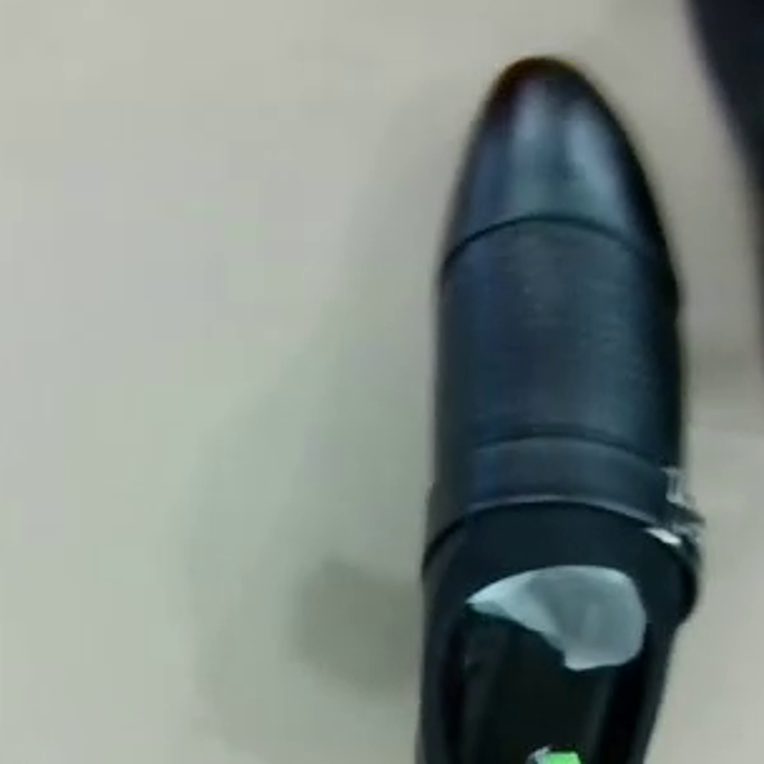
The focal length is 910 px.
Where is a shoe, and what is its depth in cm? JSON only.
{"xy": [561, 529], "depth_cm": 22.6}
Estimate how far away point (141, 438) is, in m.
0.34
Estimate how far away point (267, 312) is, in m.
0.33
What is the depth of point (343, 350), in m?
0.32
